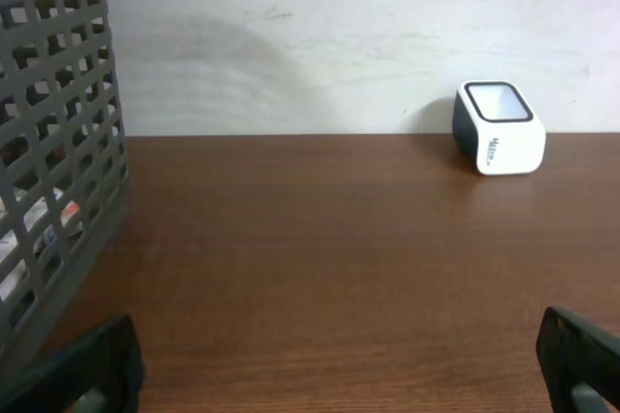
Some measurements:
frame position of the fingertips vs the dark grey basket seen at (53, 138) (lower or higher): lower
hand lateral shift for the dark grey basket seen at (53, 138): left: 20.1 centimeters
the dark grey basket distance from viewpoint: 28.1 centimeters
